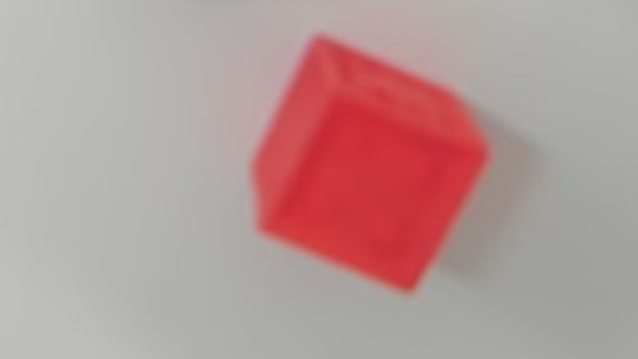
**Question:** Does the width of the red cube exceed 10 centimetres?
**Answer:** no

